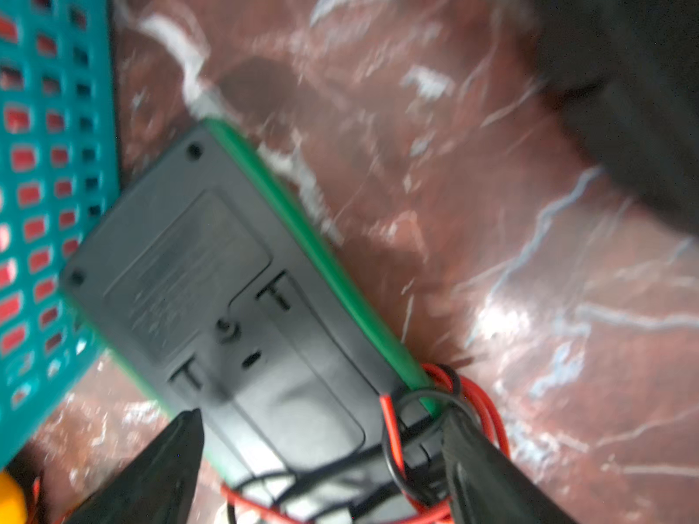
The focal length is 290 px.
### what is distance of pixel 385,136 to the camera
10.7 centimeters

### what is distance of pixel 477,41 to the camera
9.5 centimeters

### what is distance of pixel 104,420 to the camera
18.5 centimeters

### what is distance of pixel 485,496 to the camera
7.7 centimeters

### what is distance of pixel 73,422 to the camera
19.3 centimeters

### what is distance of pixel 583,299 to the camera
11.3 centimeters

